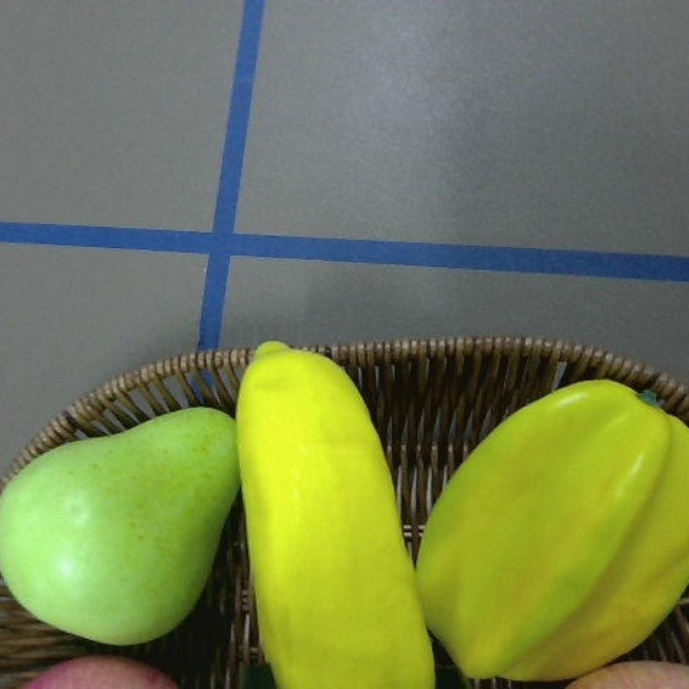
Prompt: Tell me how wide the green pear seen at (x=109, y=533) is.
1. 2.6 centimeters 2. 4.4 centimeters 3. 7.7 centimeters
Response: 3

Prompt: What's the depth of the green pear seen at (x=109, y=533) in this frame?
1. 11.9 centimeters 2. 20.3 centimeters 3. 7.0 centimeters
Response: 2

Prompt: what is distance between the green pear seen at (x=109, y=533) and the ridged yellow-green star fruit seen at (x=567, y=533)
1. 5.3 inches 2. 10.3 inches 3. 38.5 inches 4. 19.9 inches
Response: 1

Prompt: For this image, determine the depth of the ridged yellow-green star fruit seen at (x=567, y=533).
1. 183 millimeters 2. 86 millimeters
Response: 1

